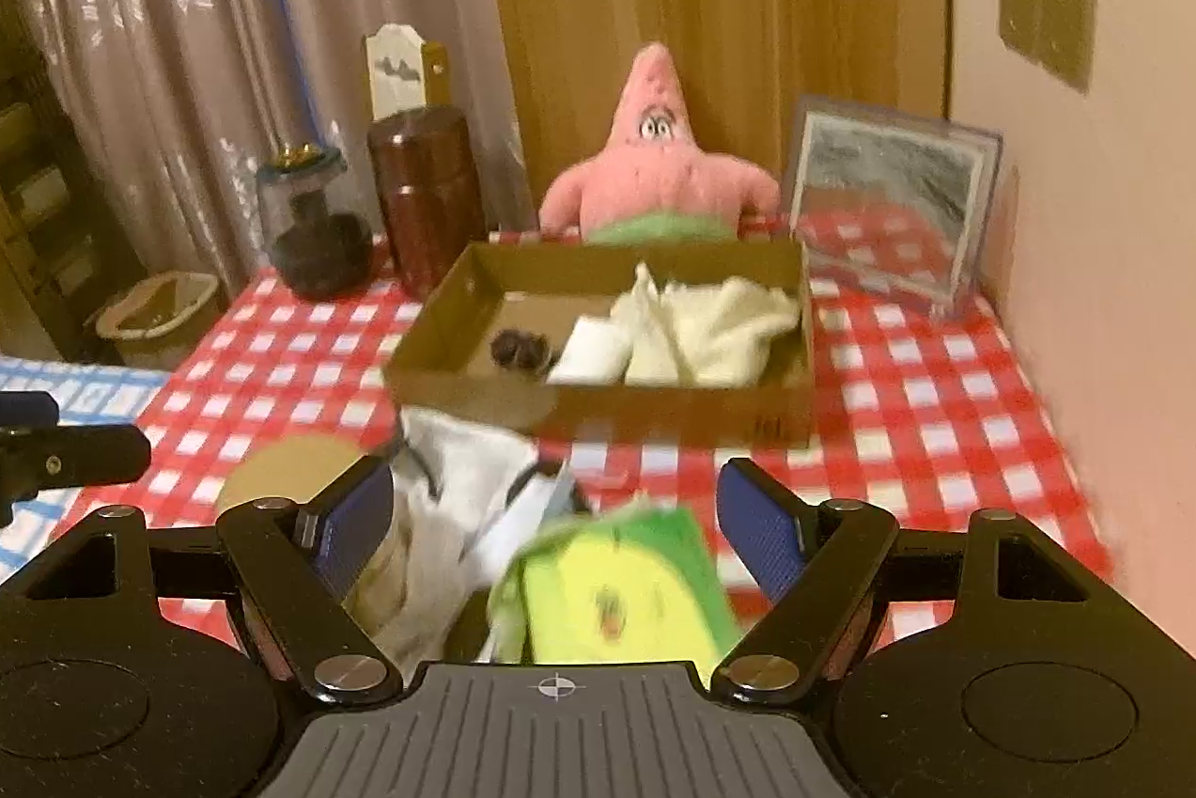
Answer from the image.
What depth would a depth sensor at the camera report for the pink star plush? Roughly 25.7 inches from the viewpoint.
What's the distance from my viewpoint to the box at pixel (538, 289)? I'd say 28.4 inches.
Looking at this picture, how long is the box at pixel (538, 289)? It's about 13.9 inches long.
